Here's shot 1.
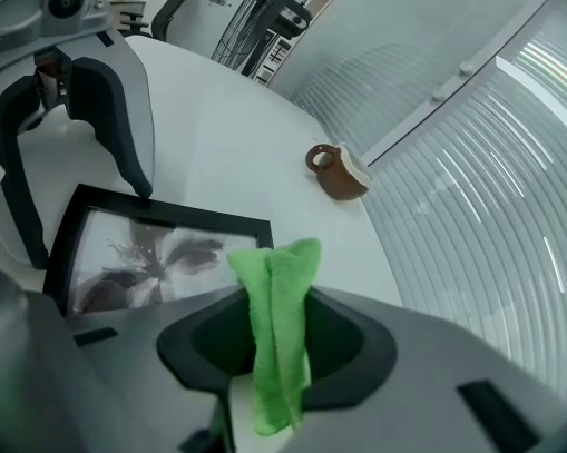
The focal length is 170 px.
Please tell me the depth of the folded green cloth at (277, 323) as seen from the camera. approx. 9.1 centimetres
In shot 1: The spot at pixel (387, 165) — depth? approx. 35.5 centimetres
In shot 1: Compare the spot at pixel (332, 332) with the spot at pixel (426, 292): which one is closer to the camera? the spot at pixel (332, 332)
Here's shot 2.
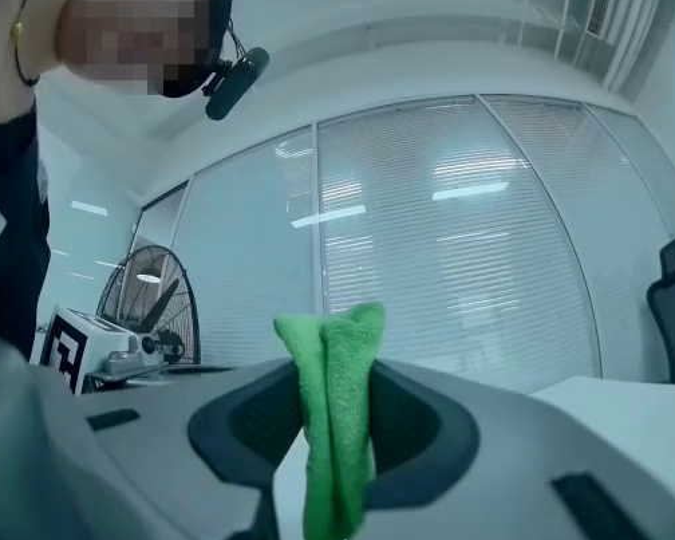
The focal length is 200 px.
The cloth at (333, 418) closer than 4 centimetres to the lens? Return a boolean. false
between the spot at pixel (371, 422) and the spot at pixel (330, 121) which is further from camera the spot at pixel (330, 121)
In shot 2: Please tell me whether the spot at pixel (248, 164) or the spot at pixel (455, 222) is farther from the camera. the spot at pixel (248, 164)
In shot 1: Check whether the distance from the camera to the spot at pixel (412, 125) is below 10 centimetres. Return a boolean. false
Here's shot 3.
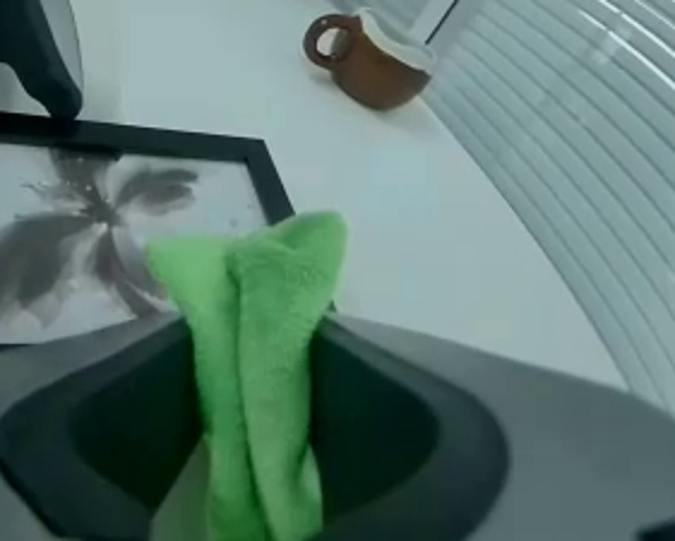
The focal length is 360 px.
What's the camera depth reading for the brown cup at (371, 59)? approx. 27.2 centimetres
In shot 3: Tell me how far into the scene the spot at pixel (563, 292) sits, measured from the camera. approx. 34.3 centimetres
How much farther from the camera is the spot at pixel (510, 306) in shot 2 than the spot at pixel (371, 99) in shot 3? 27.4 centimetres
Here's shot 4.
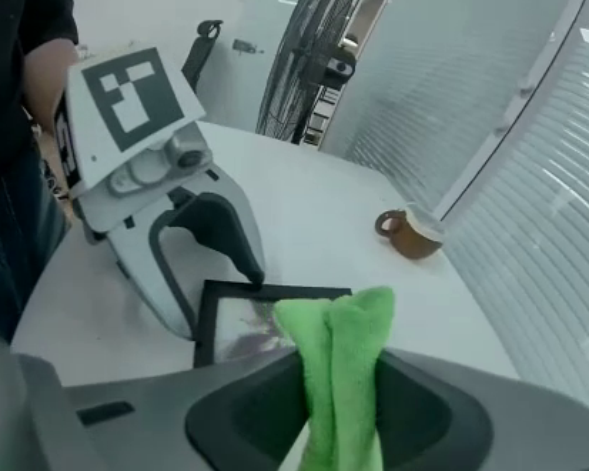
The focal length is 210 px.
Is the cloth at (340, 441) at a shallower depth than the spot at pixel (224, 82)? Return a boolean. true
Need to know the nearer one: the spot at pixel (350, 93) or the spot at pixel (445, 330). the spot at pixel (445, 330)
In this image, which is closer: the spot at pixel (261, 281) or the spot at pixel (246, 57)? the spot at pixel (261, 281)
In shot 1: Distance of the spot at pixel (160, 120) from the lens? approx. 13.9 centimetres
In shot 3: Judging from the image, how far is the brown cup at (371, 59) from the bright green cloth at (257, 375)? approx. 27.3 centimetres
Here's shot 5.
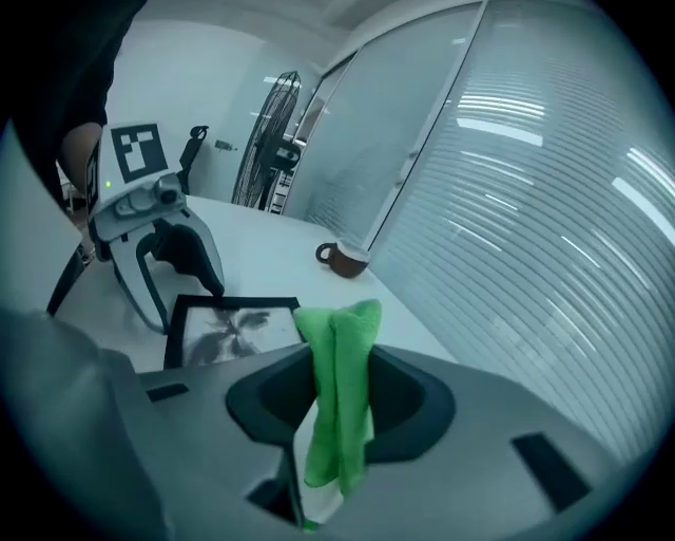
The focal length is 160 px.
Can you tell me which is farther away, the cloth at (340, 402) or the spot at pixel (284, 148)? the spot at pixel (284, 148)
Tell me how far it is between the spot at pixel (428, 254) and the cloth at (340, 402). approx. 39.4 centimetres
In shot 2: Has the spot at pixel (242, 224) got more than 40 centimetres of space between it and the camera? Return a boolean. true
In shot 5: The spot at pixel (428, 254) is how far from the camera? approx. 38.1 centimetres
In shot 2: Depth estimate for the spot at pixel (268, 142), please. approx. 116.4 centimetres
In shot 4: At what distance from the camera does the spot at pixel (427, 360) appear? approx. 6.9 centimetres
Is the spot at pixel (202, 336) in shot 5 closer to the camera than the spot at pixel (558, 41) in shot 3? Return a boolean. true
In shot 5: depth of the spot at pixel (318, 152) approx. 92.2 centimetres
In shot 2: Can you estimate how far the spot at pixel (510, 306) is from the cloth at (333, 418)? approx. 78.9 centimetres
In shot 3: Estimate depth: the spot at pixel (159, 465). approx. 8.4 centimetres
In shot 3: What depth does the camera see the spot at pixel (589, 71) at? approx. 30.3 centimetres
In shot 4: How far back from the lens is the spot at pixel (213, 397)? approx. 5.1 centimetres
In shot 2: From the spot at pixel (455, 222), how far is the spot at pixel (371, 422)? approx. 81.2 centimetres
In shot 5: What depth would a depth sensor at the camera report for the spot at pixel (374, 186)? approx. 52.6 centimetres
